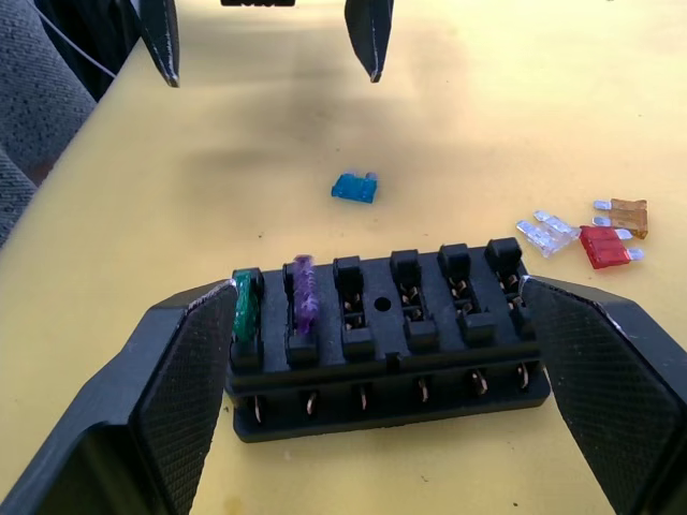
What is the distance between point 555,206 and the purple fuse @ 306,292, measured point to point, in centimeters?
13.1
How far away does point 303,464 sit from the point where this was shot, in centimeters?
13.2
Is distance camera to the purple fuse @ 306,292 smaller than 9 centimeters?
Nope
